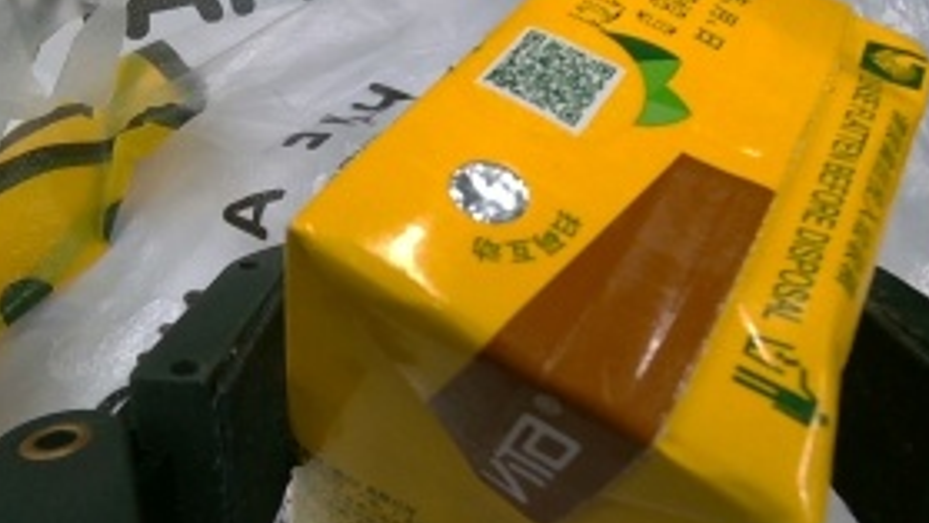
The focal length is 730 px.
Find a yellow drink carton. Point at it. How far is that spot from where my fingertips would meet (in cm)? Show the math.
Where the fingertips would meet: at (534, 331), depth ≈ 11.4 cm
Yellow drink carton: at (567, 298), depth ≈ 4.5 cm
Forward = object depth - fingertip depth = 4.5 - 11.4 = -6.9 cm
Right of the fingertips ≈ -0.4 cm
Down from the fingertips ≈ -0.7 cm
Distance = sqrt(forward^2 + right^2 + down^2) = sqrt((-6.9)^2 + (-0.4)^2 + (-0.7)^2) = 6.9 cm
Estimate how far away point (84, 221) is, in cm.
16.3
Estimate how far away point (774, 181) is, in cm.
5.9
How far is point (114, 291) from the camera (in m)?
0.159
